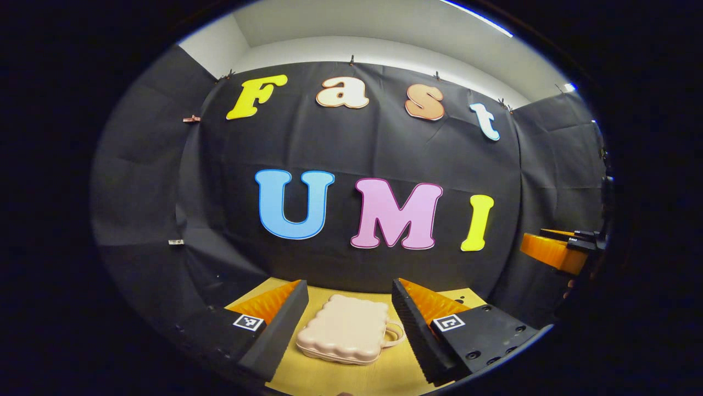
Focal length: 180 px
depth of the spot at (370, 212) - 70.7 centimetres
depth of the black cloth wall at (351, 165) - 71.1 centimetres
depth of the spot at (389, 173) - 71.8 centimetres
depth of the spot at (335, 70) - 75.5 centimetres
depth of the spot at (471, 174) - 71.9 centimetres
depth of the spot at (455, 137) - 73.3 centimetres
